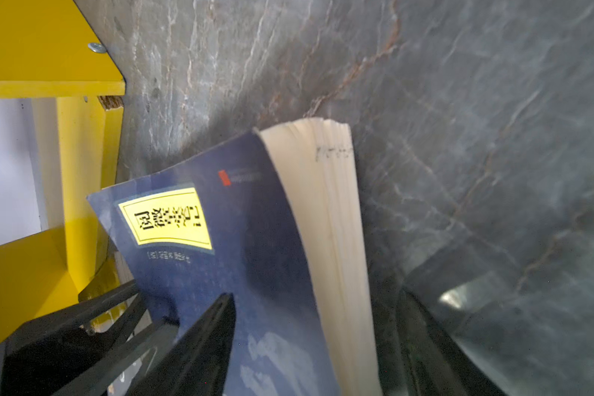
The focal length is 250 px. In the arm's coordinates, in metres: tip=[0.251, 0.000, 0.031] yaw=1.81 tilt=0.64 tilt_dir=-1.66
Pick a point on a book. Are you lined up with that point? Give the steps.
Book: pixel (227, 220)
Spot straight below the gripper: (338, 275)
Error right in the picture: about -0.038 m
Error up in the picture: about 0.025 m
Picture right, in the arm's axes = (cos(yaw), sin(yaw)) = (cos(1.81), sin(1.81)) = (-0.237, 0.972)
Picture up, in the arm's axes = (-sin(yaw), cos(yaw)) = (-0.972, -0.237)
Move = error right * picture right + error up * picture up = -0.038 * (-0.237, 0.972) + 0.025 * (-0.972, -0.237) = (-0.015, -0.043) m
Target = tip + move = (0.251, 0.000) + (-0.015, -0.043) = (0.236, -0.043) m
Length of the move = sqrt((-0.015)^2 + (-0.043)^2) = 0.046 m
Lined up (within 0.02 m)? 0.046 >= 0.02, so no
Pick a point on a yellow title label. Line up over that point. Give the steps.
Yellow title label: pixel (165, 217)
Spot straight below the gripper: (338, 275)
Error right in the picture: about -0.093 m
Error up in the picture: about 0.010 m
Picture right, in the arm's axes = (cos(yaw), sin(yaw)) = (cos(1.81), sin(1.81)) = (-0.237, 0.972)
Picture up, in the arm's axes = (-sin(yaw), cos(yaw)) = (-0.972, -0.237)
Move = error right * picture right + error up * picture up = -0.093 * (-0.237, 0.972) + 0.010 * (-0.972, -0.237) = (0.012, -0.093) m
Target = tip + move = (0.251, 0.000) + (0.012, -0.093) = (0.263, -0.093) m
Length of the move = sqrt(0.012^2 + (-0.093)^2) = 0.094 m
Lined up before moving (within 0.02 m)? 0.094 >= 0.02, so no
